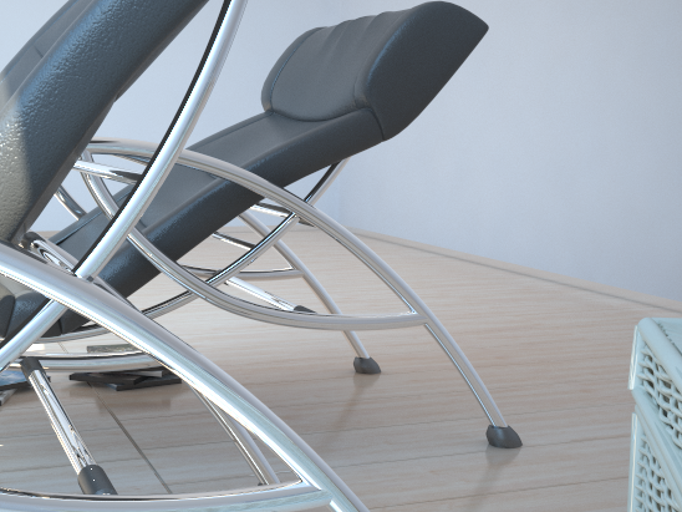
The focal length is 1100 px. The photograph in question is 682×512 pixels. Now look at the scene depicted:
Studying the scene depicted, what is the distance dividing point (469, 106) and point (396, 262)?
886 millimetres

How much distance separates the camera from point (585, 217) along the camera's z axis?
480cm

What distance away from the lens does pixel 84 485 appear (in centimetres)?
119

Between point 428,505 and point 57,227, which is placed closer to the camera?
point 428,505

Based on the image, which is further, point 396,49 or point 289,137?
point 289,137

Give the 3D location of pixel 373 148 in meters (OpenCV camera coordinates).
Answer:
(0.20, -0.66, 6.87)

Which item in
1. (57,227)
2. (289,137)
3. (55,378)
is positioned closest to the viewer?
(289,137)

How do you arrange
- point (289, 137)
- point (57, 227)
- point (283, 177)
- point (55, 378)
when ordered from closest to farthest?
point (283, 177) < point (289, 137) < point (55, 378) < point (57, 227)

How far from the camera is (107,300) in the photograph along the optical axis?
1088 mm

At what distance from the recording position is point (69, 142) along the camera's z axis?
1.11m

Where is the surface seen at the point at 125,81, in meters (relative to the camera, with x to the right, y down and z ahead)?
(-0.22, -0.18, 1.13)

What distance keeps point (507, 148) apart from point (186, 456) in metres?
3.40

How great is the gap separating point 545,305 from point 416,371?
53.1 inches

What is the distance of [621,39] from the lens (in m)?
4.52

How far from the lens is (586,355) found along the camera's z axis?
11.2 ft

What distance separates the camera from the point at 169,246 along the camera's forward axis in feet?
7.05

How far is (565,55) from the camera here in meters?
4.89

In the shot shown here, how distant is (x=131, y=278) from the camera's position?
2.12m

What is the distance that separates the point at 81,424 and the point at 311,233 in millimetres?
4690

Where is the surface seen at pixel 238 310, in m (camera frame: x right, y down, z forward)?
(-0.20, 0.11, 2.16)

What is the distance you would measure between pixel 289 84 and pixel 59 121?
5.55ft

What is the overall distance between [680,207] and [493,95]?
1503mm

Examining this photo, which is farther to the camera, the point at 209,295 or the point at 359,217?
the point at 359,217
